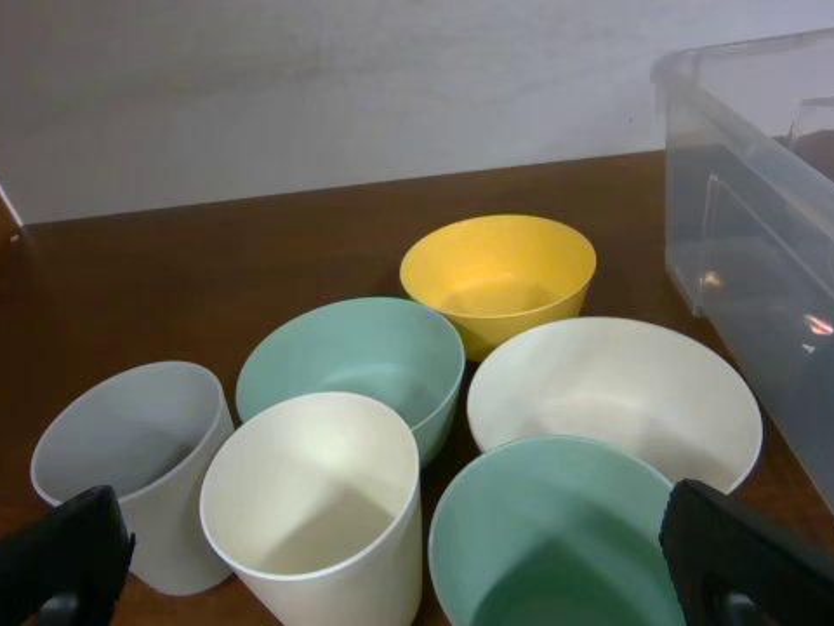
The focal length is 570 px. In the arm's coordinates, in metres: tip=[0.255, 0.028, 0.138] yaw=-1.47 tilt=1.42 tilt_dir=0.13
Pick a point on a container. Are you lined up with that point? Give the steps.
Container: pixel (810, 127)
Spot straight below the gripper: below the picture
Gap right in the picture ≈ 0.251 m
Gap up in the picture ≈ 0.301 m
Picture right, in the arm's axes = (cos(yaw), sin(yaw)) = (cos(-1.47), sin(-1.47)) = (0.101, -0.995)
Picture up, in the arm's axes = (-sin(yaw), cos(yaw)) = (0.995, 0.101)
Move = gap right · picture right + gap up · picture up = 0.251 · (0.101, -0.995) + 0.301 · (0.995, 0.101) = (0.325, -0.219) m
Goal = tip + move = (0.255, 0.028) + (0.325, -0.219) = (0.580, -0.191) m
Distance to move = √(0.325² + (-0.219)²) = 0.392 m
Lined up (within 0.02 m)? 0.392 ≥ 0.02, so no
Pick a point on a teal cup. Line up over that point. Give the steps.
Teal cup: pixel (544, 548)
Spot straight below the gripper: below the picture
Gap right in the picture ≈ 0.037 m
Gap up in the picture ≈ 0.065 m
Picture right, in the arm's axes = (cos(yaw), sin(yaw)) = (cos(-1.47), sin(-1.47)) = (0.101, -0.995)
Picture up, in the arm's axes = (-sin(yaw), cos(yaw)) = (0.995, 0.101)
Move = gap right · picture right + gap up · picture up = 0.037 · (0.101, -0.995) + 0.065 · (0.995, 0.101) = (0.068, -0.030) m
Goal = tip + move = (0.255, 0.028) + (0.068, -0.030) = (0.323, -0.002) m
Distance to move = √(0.068² + (-0.030)²) = 0.074 m
Lined up before the move (within 0.02 m)? 0.074 ≥ 0.02, so no
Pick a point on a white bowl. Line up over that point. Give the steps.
White bowl: pixel (605, 379)
Spot straight below the gripper: below the picture
Gap right in the picture ≈ 0.087 m
Gap up in the picture ≈ 0.164 m
Picture right, in the arm's axes = (cos(yaw), sin(yaw)) = (cos(-1.47), sin(-1.47)) = (0.101, -0.995)
Picture up, in the arm's axes = (-sin(yaw), cos(yaw)) = (0.995, 0.101)
Move = gap right · picture right + gap up · picture up = 0.087 · (0.101, -0.995) + 0.164 · (0.995, 0.101) = (0.172, -0.070) m
Goal = tip + move = (0.255, 0.028) + (0.172, -0.070) = (0.427, -0.042) m
Distance to move = √(0.172² + (-0.070)²) = 0.186 m
Lined up before the move (within 0.02 m)? 0.186 ≥ 0.02, so no
